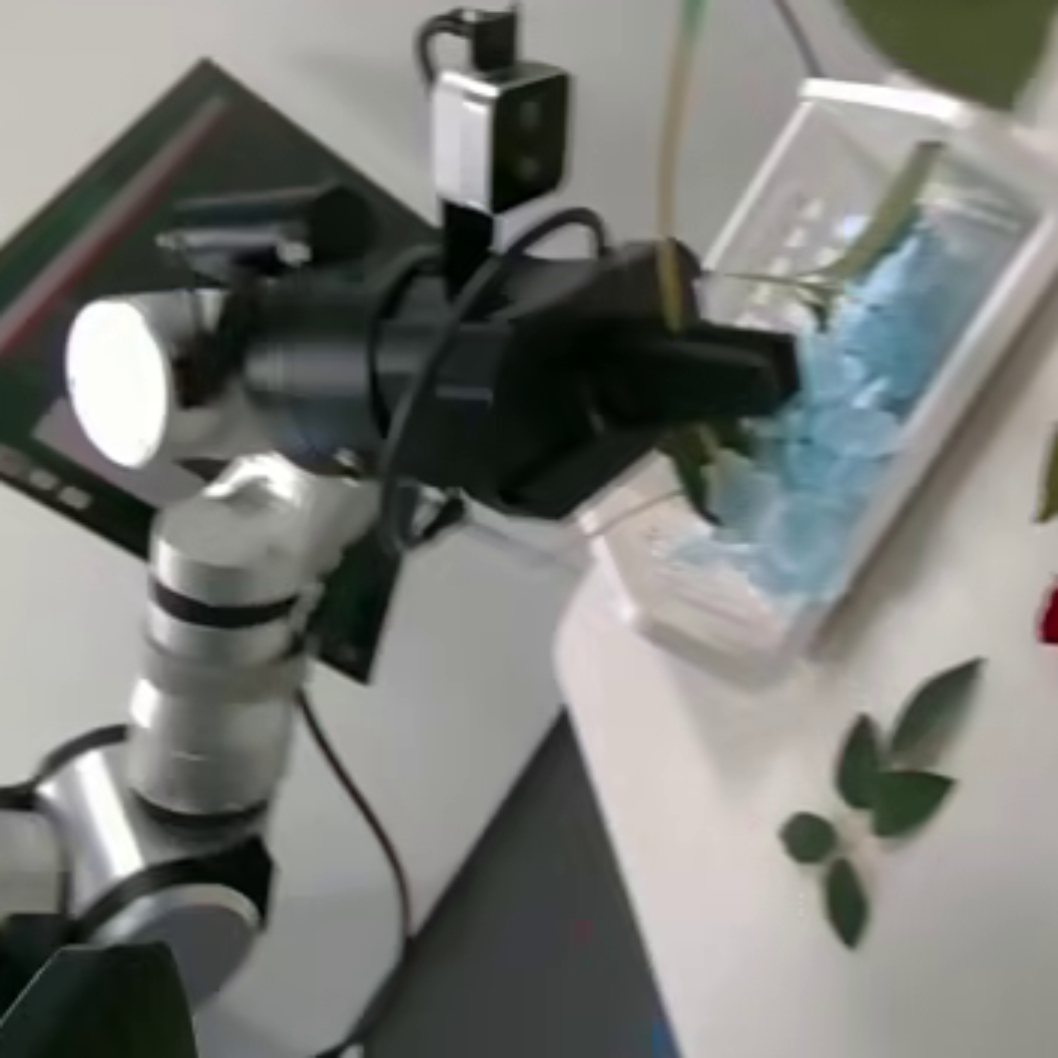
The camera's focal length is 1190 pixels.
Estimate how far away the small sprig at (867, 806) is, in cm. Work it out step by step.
Real size ≈ 13.4 cm
Edges: (822, 882), (951, 669)
Size in the image = √((951 - 822)² + (882 - 669)²) = 249 px
Depth = focal length · real size / size in the image = 1190 · 13.4 / 249 = 64.0 cm
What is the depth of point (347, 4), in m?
2.256
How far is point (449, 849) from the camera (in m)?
2.965
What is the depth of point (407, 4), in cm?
228.1
